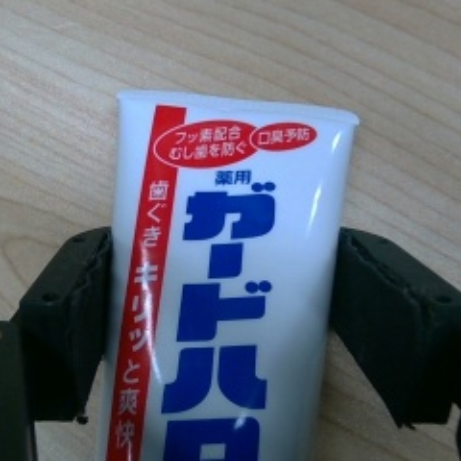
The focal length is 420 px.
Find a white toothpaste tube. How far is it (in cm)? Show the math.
Pixel: (233, 289)
Opposite edges: (114, 274), (330, 288)
Span in the image = sqrt((330 - 114)^2 + (288 - 274)^2) = 216 px
True span: about 4.4 cm
Depth = focal length * true span / span in the image = 420 * 4.4 / 216 = 8.6 cm
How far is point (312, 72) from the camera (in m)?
0.115
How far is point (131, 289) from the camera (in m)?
0.081
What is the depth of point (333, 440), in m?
0.103
